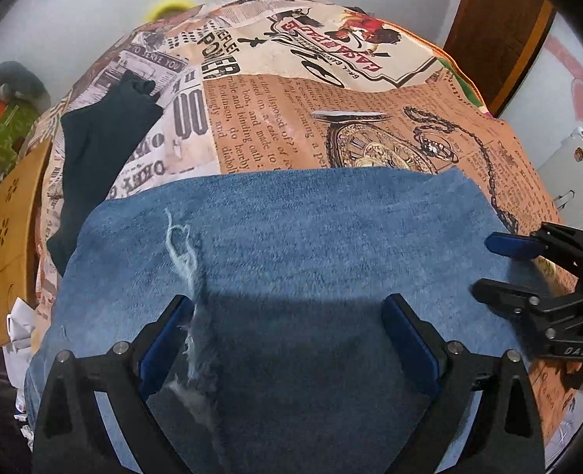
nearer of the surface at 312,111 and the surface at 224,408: surface at 224,408
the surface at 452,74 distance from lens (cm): 27.6
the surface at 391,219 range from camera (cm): 14.9
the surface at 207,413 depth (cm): 8.3
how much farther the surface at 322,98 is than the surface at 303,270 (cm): 11.5
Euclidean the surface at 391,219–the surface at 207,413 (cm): 15.5
